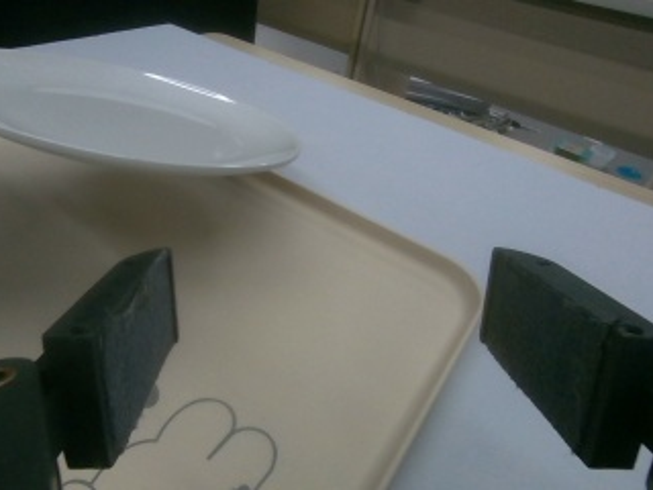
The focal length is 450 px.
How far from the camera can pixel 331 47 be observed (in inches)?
68.34

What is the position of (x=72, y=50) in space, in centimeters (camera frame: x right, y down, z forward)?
(-29.2, -22.5, 48.4)

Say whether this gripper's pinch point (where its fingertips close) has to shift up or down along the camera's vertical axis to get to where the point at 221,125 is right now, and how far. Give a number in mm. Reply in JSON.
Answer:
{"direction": "up", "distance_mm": 92}

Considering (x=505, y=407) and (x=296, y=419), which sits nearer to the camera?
(x=296, y=419)

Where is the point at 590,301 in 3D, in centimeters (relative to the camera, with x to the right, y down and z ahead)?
(4.4, 0.9, 7.7)

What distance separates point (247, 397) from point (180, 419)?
31mm

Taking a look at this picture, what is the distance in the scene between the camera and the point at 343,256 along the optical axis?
0.941 feet

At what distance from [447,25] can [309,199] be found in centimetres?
146.8

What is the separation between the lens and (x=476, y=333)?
257mm

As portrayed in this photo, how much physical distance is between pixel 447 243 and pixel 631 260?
0.142 m

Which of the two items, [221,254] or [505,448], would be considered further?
[221,254]

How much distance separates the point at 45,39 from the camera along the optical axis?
0.555m

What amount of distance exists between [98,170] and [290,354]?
207 mm

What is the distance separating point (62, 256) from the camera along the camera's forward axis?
0.243 meters

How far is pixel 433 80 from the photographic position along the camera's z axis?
65.07 inches

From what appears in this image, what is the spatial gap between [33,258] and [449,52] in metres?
1.611

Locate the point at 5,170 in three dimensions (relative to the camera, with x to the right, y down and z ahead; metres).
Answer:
(-0.227, -0.053, 0.293)

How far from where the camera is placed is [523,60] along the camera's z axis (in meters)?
1.488

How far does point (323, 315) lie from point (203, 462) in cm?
9.9

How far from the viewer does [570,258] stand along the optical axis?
0.335 metres

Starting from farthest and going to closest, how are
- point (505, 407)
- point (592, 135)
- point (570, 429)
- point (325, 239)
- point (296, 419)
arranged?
point (592, 135) → point (325, 239) → point (505, 407) → point (296, 419) → point (570, 429)

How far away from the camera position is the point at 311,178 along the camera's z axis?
1.174ft

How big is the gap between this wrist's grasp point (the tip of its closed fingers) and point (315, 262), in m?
0.165

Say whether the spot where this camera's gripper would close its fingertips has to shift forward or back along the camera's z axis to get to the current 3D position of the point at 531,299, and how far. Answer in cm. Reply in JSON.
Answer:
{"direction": "back", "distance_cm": 2.5}

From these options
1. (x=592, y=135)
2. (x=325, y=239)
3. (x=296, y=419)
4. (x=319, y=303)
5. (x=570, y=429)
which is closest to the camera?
(x=570, y=429)

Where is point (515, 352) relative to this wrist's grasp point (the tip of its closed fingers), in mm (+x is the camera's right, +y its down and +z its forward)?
(39, 15, -20)
